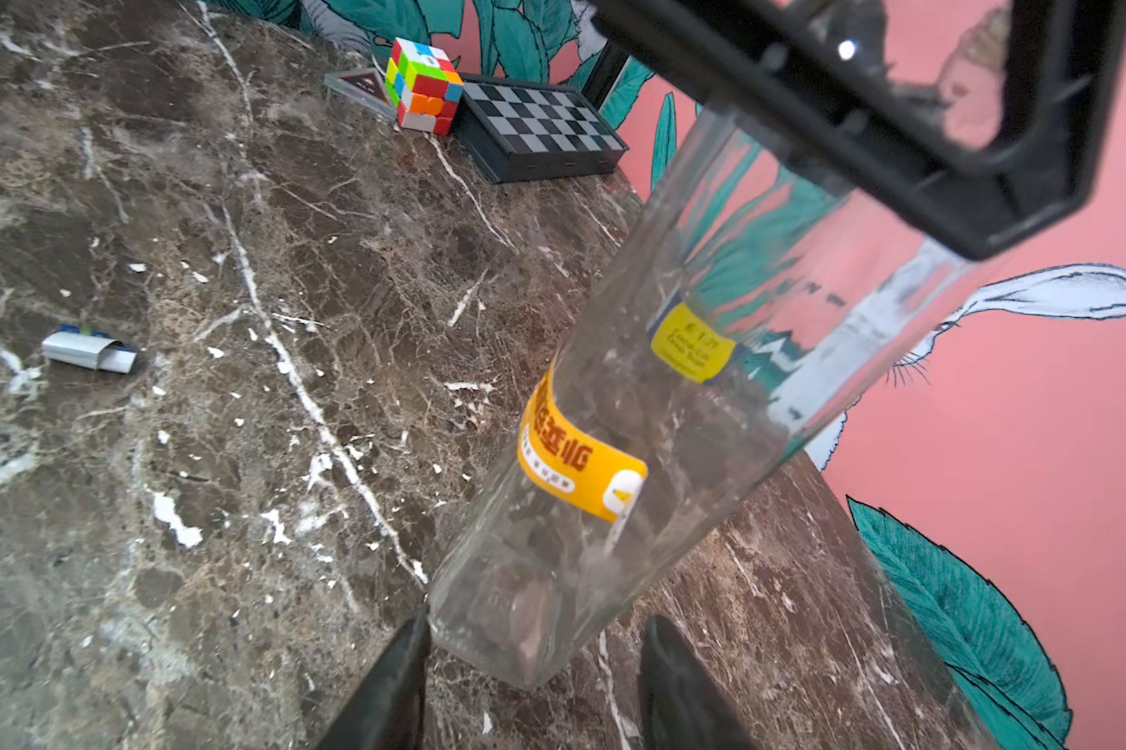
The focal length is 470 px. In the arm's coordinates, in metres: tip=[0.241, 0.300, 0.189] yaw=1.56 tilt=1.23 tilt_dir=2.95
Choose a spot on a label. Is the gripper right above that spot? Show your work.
Label: at (595, 476)
Going straight down, the gripper lands at: (357, 733)
Gap right in the image: about 0.011 m
Gap up in the image: about 0.031 m
Image right, in the arm's axes = (cos(yaw), sin(yaw)) = (cos(1.56), sin(1.56)) = (0.011, 1.000)
Image up, in the arm's axes = (-sin(yaw), cos(yaw)) = (-1.000, 0.011)
Move = gap right * image right + gap up * image up = 0.011 * (0.011, 1.000) + 0.031 * (-1.000, 0.011) = (-0.031, 0.011) m
New position = tip + move = (0.241, 0.300) + (-0.031, 0.011) = (0.210, 0.311) m
Distance to move = sqrt((-0.031)^2 + 0.011^2) = 0.033 m
Lined up (within 0.02 m)? 0.033 >= 0.02, so no
